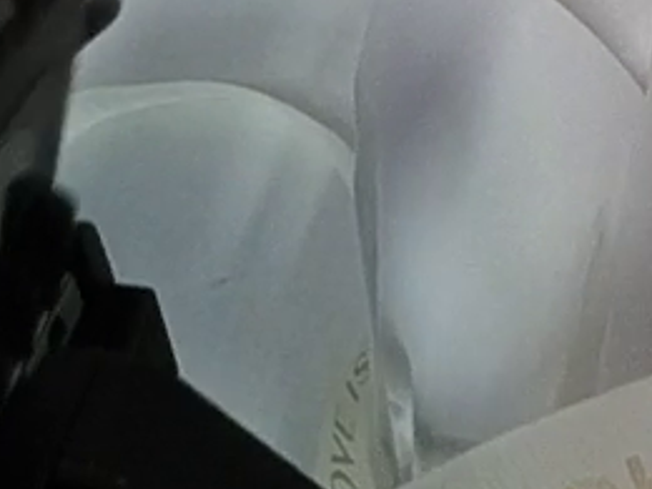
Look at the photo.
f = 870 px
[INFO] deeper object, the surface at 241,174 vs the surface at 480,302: The surface at 241,174
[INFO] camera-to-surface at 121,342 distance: 14 centimetres
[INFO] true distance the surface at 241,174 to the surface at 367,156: 10 centimetres
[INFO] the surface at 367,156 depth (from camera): 19 centimetres
